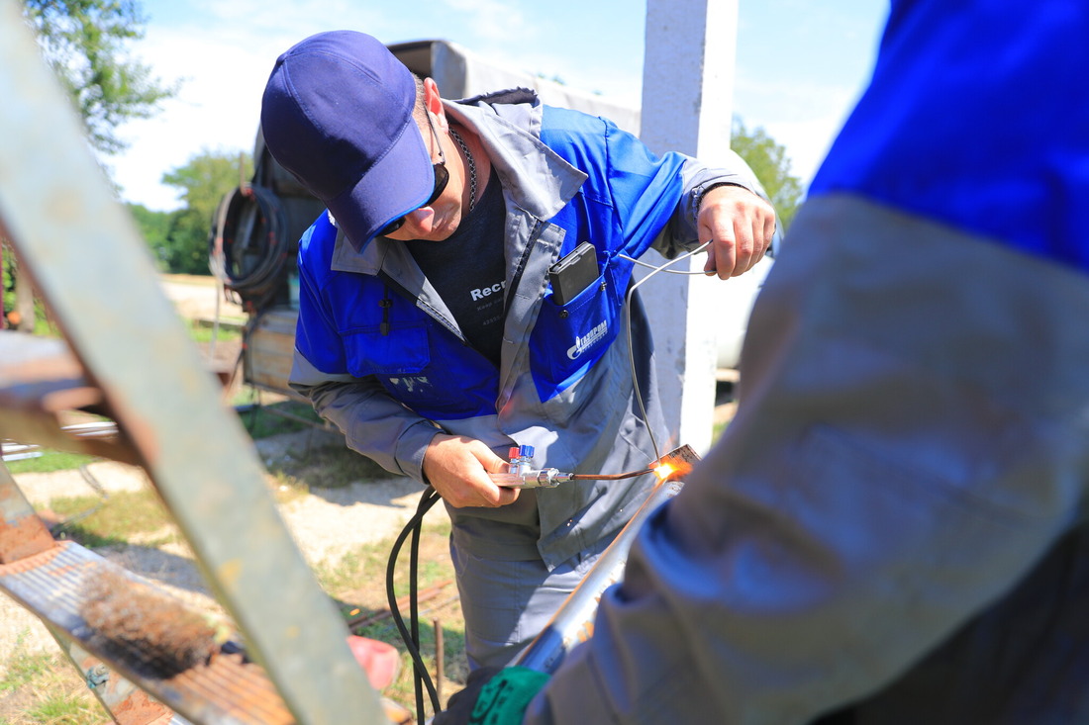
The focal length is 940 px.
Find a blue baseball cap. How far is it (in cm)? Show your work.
Pixel: (348, 129)
Edges: (307, 40), (390, 220)
Size in pixels = sqrt((390 - 307)^2 + (220 - 40)^2) = 198 px
Actual size ≈ 29.2 cm
Distance from the camera = focal length * actual size / size in pixels = 940 * 29.2 / 198 = 138.6 cm
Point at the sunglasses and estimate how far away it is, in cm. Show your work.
Pixel: (438, 184)
Edges: (388, 235), (442, 143)
Size in pixels = sqrt((442 - 388)^2 + (235 - 143)^2) = 107 px
Actual size ≈ 16.7 cm
Distance from the camera = focal length * actual size / size in pixels = 940 * 16.7 / 107 = 146.7 cm
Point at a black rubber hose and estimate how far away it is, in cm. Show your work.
Pixel: (396, 612)
Edges: (418, 721), (425, 490)
Size in pixels = sqrt((425 - 418)^2 + (721 - 490)^2) = 231 px
Actual size ≈ 41.3 cm
Distance from the camera = focal length * actual size / size in pixels = 940 * 41.3 / 231 = 168.1 cm
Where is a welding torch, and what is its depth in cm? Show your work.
Pixel: (545, 476)
Edges: (489, 474), (652, 472)
Size in pixels = sqrt((652 - 489)^2 + (474 - 472)^2) = 163 px
Actual size ≈ 26.2 cm
Distance from the camera = focal length * actual size / size in pixels = 940 * 26.2 / 163 = 151.1 cm
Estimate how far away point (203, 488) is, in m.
0.702
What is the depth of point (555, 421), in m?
1.607
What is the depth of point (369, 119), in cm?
137.1
